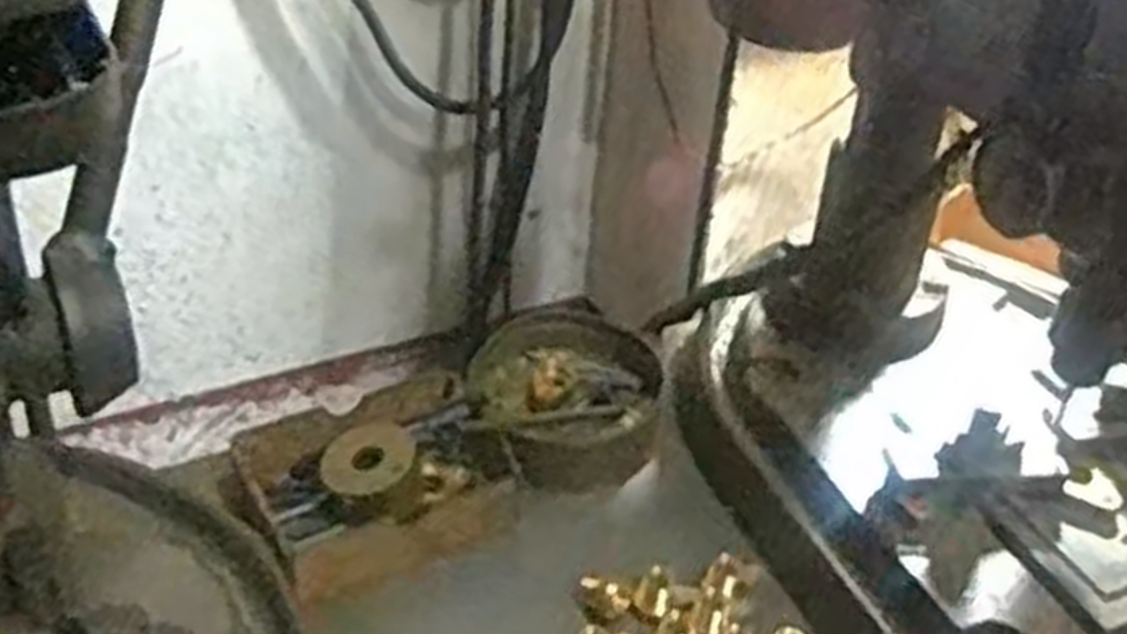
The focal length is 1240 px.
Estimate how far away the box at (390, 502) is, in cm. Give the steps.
Edges: (262, 536), (495, 439)
True span ≈ 17.7 cm
Span in pixels = √((495 − 262)² + (536 − 439)²) = 252 px
Distance from the camera = focal length × true span ÷ span in pixels = 1240 × 17.7 ÷ 252 = 87.1 cm
